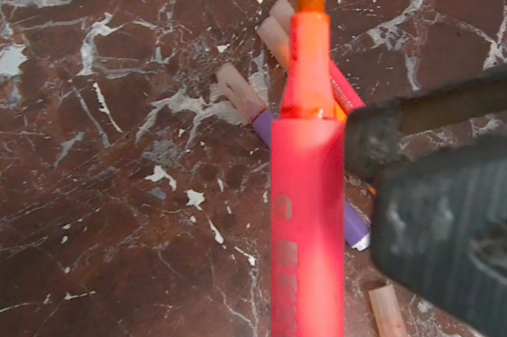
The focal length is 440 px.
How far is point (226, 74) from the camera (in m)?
0.268
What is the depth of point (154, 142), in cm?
25.6
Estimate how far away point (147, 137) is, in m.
0.256
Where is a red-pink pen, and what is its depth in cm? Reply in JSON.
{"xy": [305, 228], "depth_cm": 8.4}
